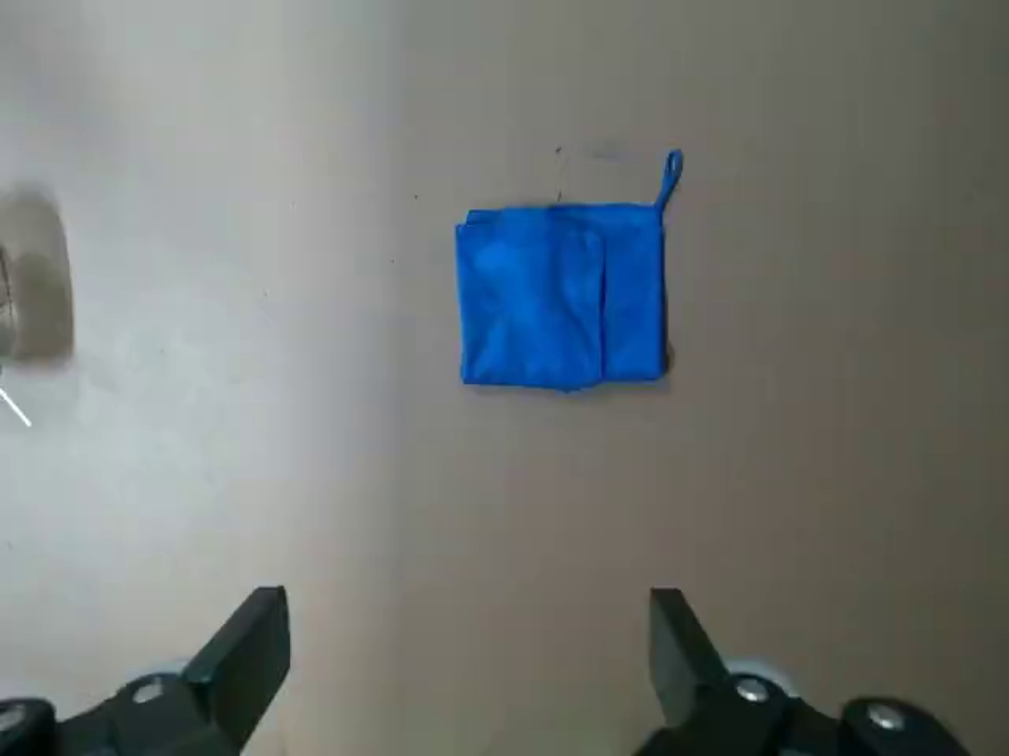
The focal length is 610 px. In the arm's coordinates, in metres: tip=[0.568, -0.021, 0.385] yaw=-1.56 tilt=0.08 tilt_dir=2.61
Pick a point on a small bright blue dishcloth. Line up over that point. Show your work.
Small bright blue dishcloth: pixel (562, 282)
Where the gripper would land: (515, 366)
Error right in the image ≈ 0.039 m
Error up in the image ≈ 0.070 m
Image right, in the arm's axes = (cos(yaw), sin(yaw)) = (cos(-1.56), sin(-1.56)) = (0.011, -1.000)
Image up, in the arm's axes = (-sin(yaw), cos(yaw)) = (1.000, 0.011)
Move = error right × image right + error up × image up = 0.039 × (0.011, -1.000) + 0.070 × (1.000, 0.011) = (0.070, -0.038) m
Target = tip + move = (0.568, -0.021) + (0.070, -0.038) = (0.638, -0.059) m
Length of the move = √(0.070² + (-0.038)²) = 0.080 m
Already lined up (within 0.02 m)? 0.080 ≥ 0.02, so no
